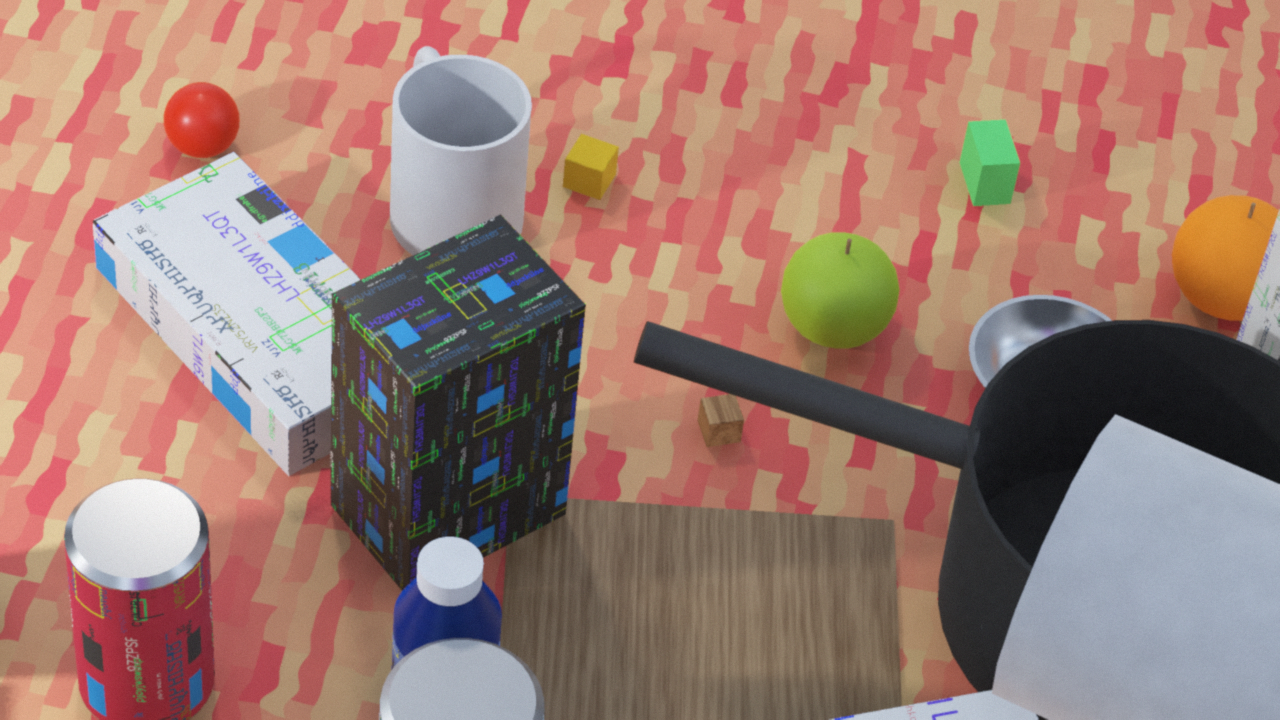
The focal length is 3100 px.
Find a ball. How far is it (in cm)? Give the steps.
Location: (201, 120)
Endpoints: (163, 120), (239, 120)
Apparent size = 239 − 163 = 76 px
Actual size ≈ 4.2 cm
Depth = focal length × actual size ÷ apparent size = 3100 × 4.2 ÷ 76 = 171.3 cm
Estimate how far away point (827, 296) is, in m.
1.661
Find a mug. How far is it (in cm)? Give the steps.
Location: (454, 175)
Endpoints: (392, 149), (527, 156)
Apparent size = √((527 − 392)² + (156 − 149)²) = 135 px
Actual size ≈ 7.3 cm
Depth = focal length × actual size ÷ apparent size = 3100 × 7.3 ÷ 135 = 167.6 cm
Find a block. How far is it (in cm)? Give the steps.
Location: (989, 162)
Endpoints: (987, 120), (991, 204)
Apparent size = √((991 − 987)² + (204 − 120)²) = 84 px
Actual size ≈ 4.8 cm
Depth = focal length × actual size ÷ apparent size = 3100 × 4.8 ÷ 84 = 177.1 cm
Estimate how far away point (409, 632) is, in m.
1.435
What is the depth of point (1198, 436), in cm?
162.3
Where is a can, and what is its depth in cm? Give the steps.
Location: (141, 601)
Endpoints: (70, 602), (211, 596)
Apparent size = √((211 − 70)² + (602 − 596)²) = 141 px
Actual size ≈ 6.5 cm
Depth = focal length × actual size ÷ apparent size = 3100 × 6.5 ÷ 141 = 142.9 cm
